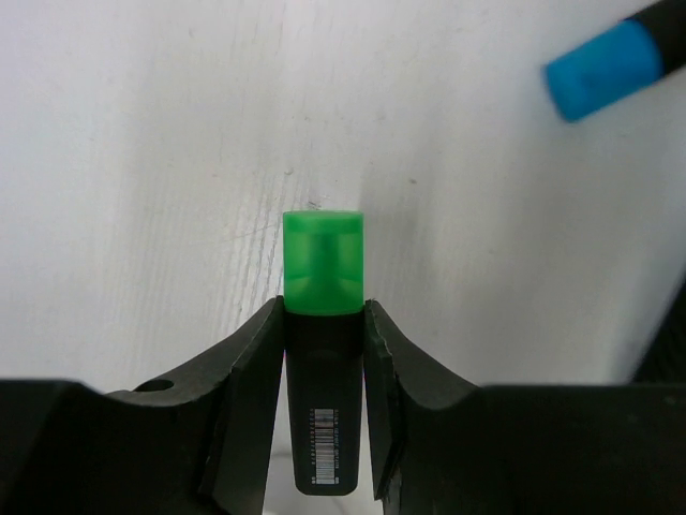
If a robot told to pick up whichever of the green-capped marker at pixel (323, 240) or the blue marker at pixel (641, 48) is on the right grabbed the wrong one, which did it grab? Format: JSON
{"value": "the green-capped marker"}
Treating the image as a 2D array with row 0 at the bottom, is the green-capped marker at pixel (323, 240) in a higher-numbered row than the blue marker at pixel (641, 48)? Format: JSON
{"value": "no"}
Sweeping upward from the bottom border of the picture, would the green-capped marker at pixel (323, 240) be reached before the blue marker at pixel (641, 48)? Format: JSON
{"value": "yes"}
Is a leftward sweep from the image centre the one that risks meeting the blue marker at pixel (641, 48)? Format: JSON
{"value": "no"}
